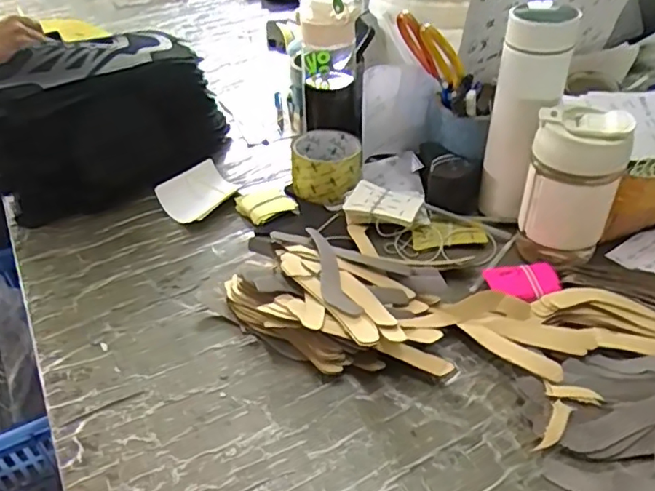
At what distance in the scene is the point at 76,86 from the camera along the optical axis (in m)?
0.66

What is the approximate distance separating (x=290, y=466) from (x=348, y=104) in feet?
1.48

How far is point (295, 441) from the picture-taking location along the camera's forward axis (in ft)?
1.48

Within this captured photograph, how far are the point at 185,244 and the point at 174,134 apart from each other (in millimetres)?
207

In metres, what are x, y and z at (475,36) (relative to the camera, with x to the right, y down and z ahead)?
(0.174, -0.246, 0.684)

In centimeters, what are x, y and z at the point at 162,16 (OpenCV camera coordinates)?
(-37.5, -52.0, 127.7)

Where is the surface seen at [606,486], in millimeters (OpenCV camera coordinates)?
(197, 171, 411)

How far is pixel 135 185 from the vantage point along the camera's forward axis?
737 mm

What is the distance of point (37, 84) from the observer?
26.64 inches

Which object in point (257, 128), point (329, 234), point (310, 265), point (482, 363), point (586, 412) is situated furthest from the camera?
point (257, 128)

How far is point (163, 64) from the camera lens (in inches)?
28.68

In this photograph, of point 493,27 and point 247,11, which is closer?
point 493,27

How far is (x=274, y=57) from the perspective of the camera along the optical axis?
1079 mm

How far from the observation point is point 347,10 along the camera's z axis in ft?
2.09

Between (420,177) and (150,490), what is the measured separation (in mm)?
463

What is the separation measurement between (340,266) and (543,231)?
20.1 centimetres

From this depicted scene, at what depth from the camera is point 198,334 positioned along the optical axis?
54.2 cm

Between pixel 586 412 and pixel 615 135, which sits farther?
pixel 615 135

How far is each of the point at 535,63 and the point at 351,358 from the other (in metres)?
0.33

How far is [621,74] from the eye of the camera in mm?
815

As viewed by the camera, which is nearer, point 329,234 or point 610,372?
point 610,372

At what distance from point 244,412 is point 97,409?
12.7 cm

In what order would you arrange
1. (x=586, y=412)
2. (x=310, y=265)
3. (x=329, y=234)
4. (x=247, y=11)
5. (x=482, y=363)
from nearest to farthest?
(x=586, y=412)
(x=482, y=363)
(x=310, y=265)
(x=329, y=234)
(x=247, y=11)
